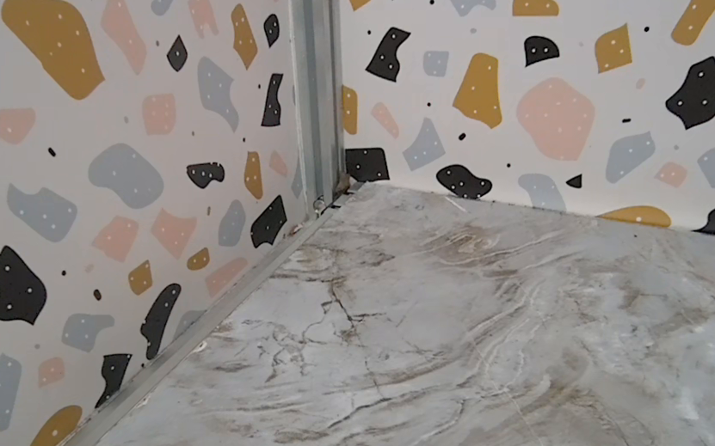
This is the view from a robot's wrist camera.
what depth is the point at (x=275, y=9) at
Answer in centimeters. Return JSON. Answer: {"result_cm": 50.3}
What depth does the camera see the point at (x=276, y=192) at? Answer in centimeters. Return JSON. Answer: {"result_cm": 53.9}
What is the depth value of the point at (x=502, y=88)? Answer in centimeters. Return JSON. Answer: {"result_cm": 50.6}
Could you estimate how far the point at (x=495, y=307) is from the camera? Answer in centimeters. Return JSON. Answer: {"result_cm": 37.2}
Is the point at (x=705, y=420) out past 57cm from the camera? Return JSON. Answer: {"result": false}
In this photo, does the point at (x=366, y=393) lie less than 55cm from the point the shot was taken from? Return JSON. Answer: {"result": true}
